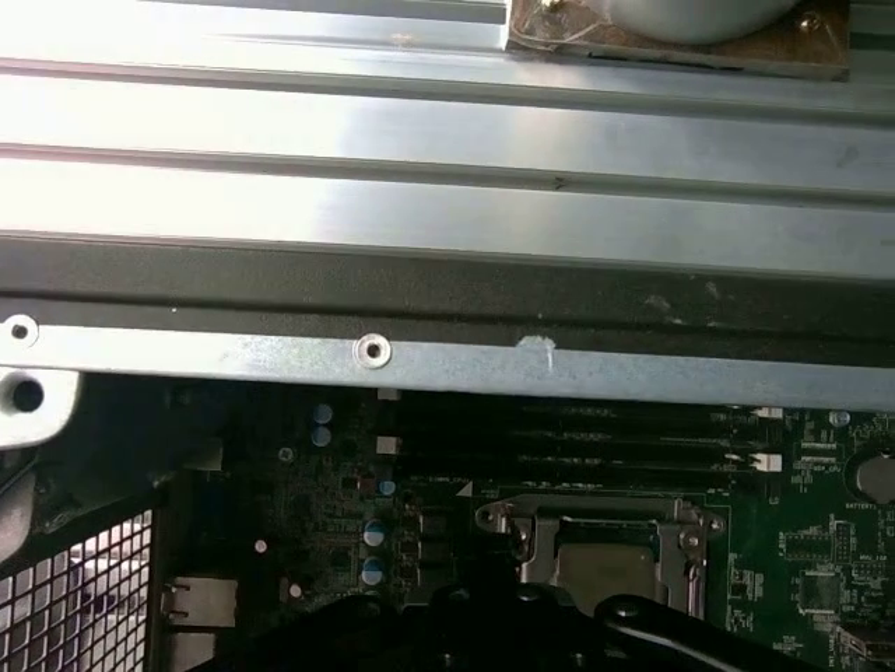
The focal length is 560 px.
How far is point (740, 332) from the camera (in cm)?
7.9
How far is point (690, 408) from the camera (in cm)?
22.8
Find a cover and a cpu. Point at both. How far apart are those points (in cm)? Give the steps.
Cover: pixel (537, 521), depth ≈ 21.8 cm
Cpu: pixel (603, 564), depth ≈ 21.7 cm
Offset across the image ≈ 3.1 cm
Depth offset = 21.8 − 21.7 = 0.1 cm
Distance = √(offset across the image² + depth offset²) = √(3.1² + 0.1²) = 3.1 cm
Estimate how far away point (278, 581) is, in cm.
22.0
